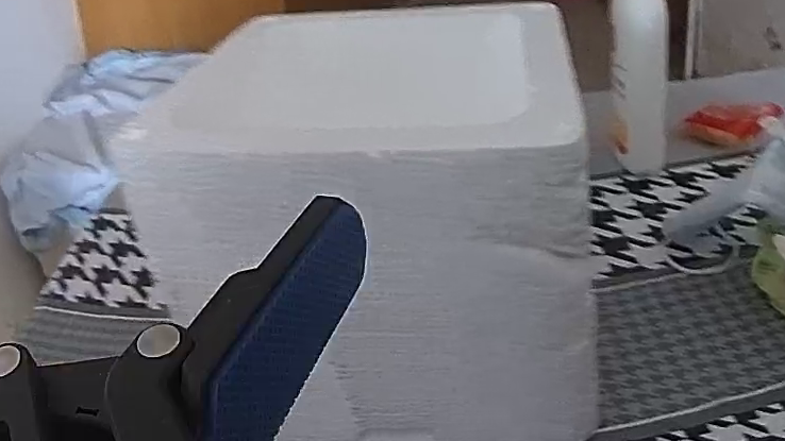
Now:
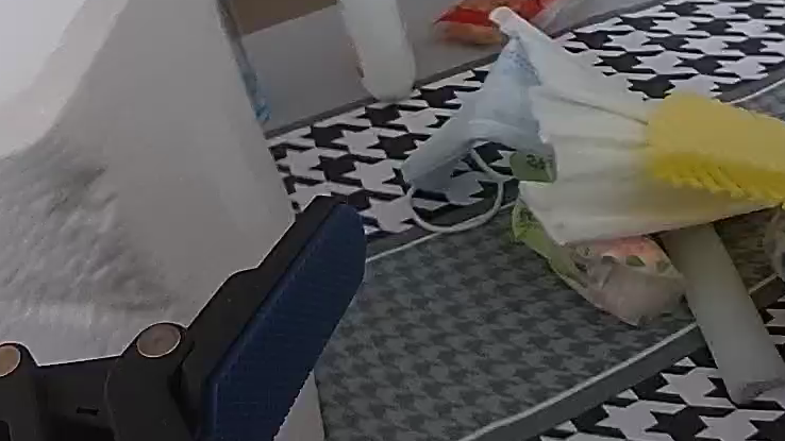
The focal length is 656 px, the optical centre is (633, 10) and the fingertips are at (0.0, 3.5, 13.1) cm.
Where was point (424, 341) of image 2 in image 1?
[674, 342]
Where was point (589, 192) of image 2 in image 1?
out of view
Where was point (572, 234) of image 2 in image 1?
out of view
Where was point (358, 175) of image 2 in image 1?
[618, 225]
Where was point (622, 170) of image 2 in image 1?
out of view
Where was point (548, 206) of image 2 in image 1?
out of view
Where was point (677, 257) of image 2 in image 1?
out of view
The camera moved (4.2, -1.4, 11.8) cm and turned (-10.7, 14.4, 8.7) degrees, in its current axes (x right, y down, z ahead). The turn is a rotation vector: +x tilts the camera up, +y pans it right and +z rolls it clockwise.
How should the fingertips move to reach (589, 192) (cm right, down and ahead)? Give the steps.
In image 1: out of view, so can't triangulate
Depth by eye ≈ 22.5 cm
Right of the camera ≈ -1.5 cm
Down from the camera ≈ 6.4 cm
Offset = (right, down, depth) - fingertips = (-1.5, 6.4, 22.5) - (0.0, 3.5, 13.1) = (-1.5, 2.9, 9.4) cm
Between the fingers? no
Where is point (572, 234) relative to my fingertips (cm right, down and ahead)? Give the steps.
In image 1: out of view, so can't triangulate
Depth by eye ≈ 21.6 cm
Right of the camera ≈ -2.1 cm
Down from the camera ≈ 7.7 cm
Offset = (right, down, depth) - fingertips = (-2.1, 7.7, 21.6) - (0.0, 3.5, 13.1) = (-2.1, 4.2, 8.5) cm
Between the fingers? no
